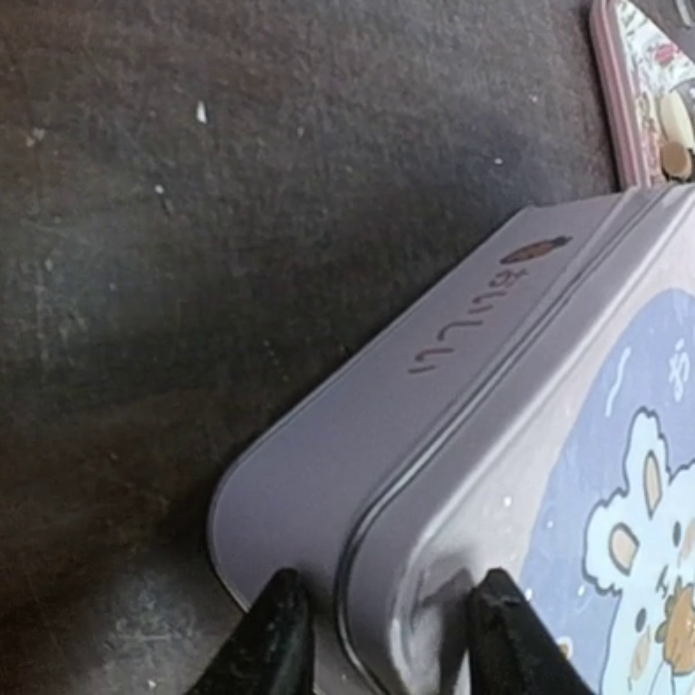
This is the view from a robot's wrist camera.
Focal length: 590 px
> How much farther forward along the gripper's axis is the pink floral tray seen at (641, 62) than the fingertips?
Looking down the gripper's axis, the fingertips are behind the pink floral tray seen at (641, 62) by 317 mm.
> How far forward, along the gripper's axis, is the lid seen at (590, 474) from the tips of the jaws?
Measured along the approach axis, the fingertips are short of the lid seen at (590, 474) by 26 mm.
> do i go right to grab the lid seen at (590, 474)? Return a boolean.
True
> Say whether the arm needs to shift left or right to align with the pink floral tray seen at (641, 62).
Relative to my fingers, the pink floral tray seen at (641, 62) is on my right.
